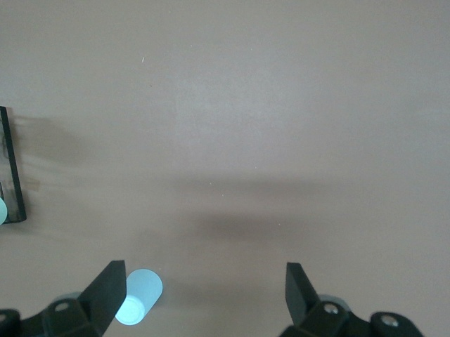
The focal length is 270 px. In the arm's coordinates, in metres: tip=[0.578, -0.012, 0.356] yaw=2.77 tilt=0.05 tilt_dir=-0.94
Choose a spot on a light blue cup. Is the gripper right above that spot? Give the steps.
Light blue cup: pixel (139, 306)
Spot straight below the gripper: (226, 183)
Offset right in the picture ≈ -0.153 m
Offset up in the picture ≈ -0.203 m
Picture right, in the arm's axes = (cos(yaw), sin(yaw)) = (cos(2.77), sin(2.77)) = (-0.932, 0.363)
Picture up, in the arm's axes = (-sin(yaw), cos(yaw)) = (-0.363, -0.932)
Move = offset right * picture right + offset up * picture up = -0.153 * (-0.932, 0.363) + (-0.203) * (-0.363, -0.932) = (0.216, 0.134) m
Goal = tip + move = (0.578, -0.012) + (0.216, 0.134) = (0.794, 0.122) m
Distance to move = sqrt(0.216^2 + 0.134^2) = 0.254 m
Lined up (within 0.02 m)? 0.254 >= 0.02, so no
